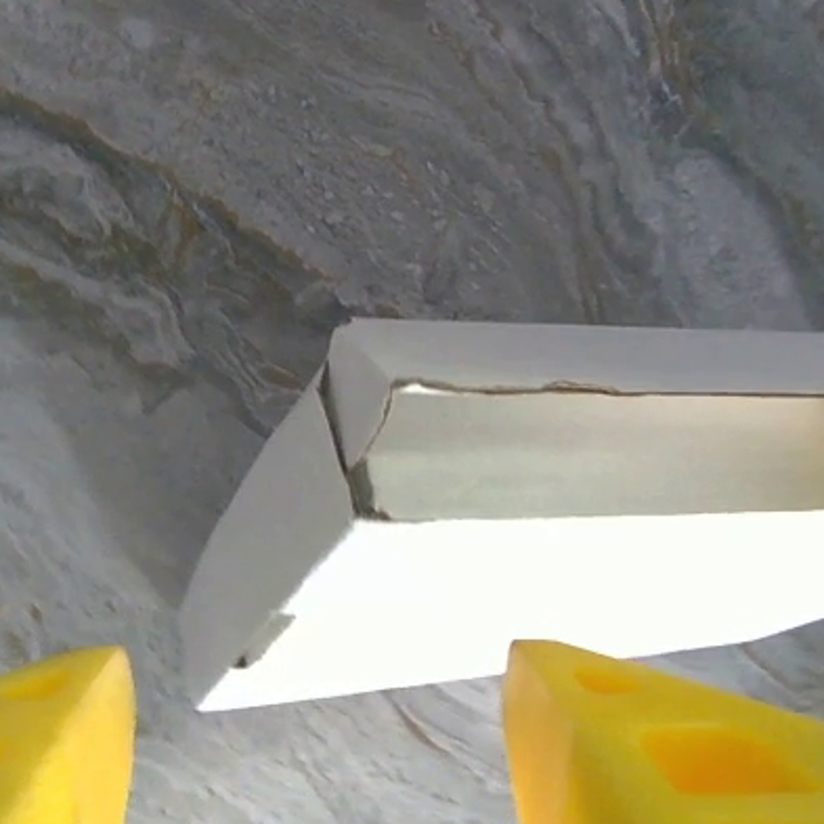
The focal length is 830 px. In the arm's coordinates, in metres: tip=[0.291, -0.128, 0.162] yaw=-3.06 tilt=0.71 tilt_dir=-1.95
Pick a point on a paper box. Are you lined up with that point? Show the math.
Paper box: pixel (606, 598)
Going straight down, the gripper lands at: (126, 591)
Offset right in the image ≈ 0.090 m
Offset up in the image ≈ 0.002 m
Image right, in the arm's axes = (cos(yaw), sin(yaw)) = (cos(-3.06), sin(-3.06)) = (-0.997, -0.082)
Image up, in the arm's axes = (-sin(yaw), cos(yaw)) = (0.082, -0.997)
Move = offset right × image right + offset up × image up = 0.090 × (-0.997, -0.082) + 0.002 × (0.082, -0.997) = (-0.090, -0.009) m
New position = tip + move = (0.291, -0.128) + (-0.090, -0.009) = (0.201, -0.137) m
Distance to move = √((-0.090)² + (-0.009)²) = 0.090 m
Lined up (within 0.02 m)? 0.090 ≥ 0.02, so no
